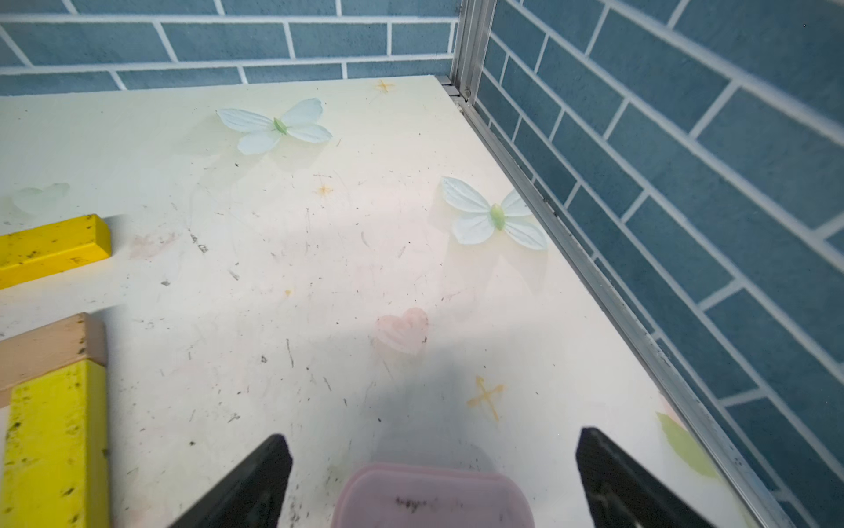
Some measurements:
The gripper is lined up with the yellow block seen at (80, 239) once it moves 230 mm left and 19 mm up.
Projected onto the approach axis, the distance from the fingertips to the yellow block seen at (80, 239) comes to 120 mm.
